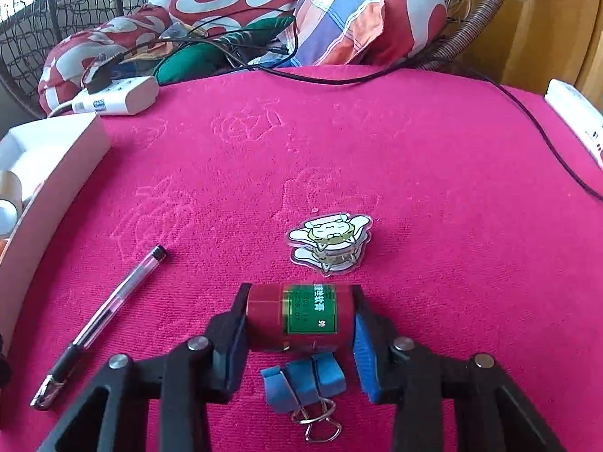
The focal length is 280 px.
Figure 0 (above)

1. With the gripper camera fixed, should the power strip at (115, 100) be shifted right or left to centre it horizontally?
Right
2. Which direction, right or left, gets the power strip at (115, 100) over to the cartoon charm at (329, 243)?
Right
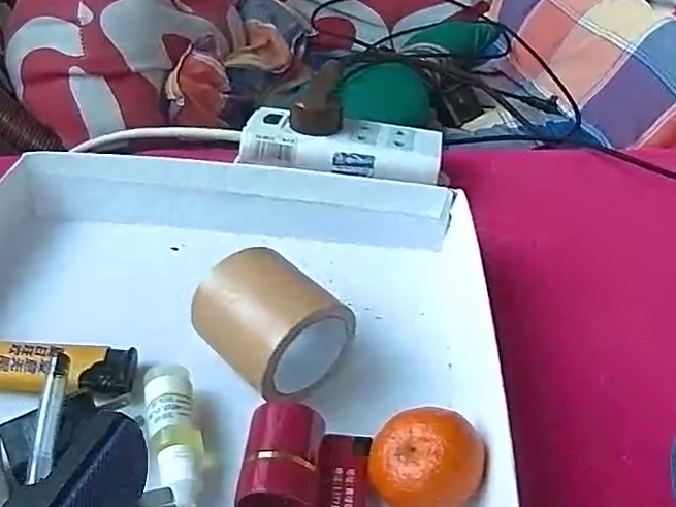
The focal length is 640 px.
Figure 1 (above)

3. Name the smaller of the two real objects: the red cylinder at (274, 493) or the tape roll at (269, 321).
The red cylinder
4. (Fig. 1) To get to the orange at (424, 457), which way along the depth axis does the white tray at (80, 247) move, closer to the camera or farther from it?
Closer
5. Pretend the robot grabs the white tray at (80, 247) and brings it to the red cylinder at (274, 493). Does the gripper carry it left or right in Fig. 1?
Right
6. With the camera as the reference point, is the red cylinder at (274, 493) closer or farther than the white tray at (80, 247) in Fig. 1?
Closer
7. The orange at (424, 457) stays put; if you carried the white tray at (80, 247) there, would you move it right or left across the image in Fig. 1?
Right
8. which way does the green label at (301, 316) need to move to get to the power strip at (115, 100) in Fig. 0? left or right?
Left
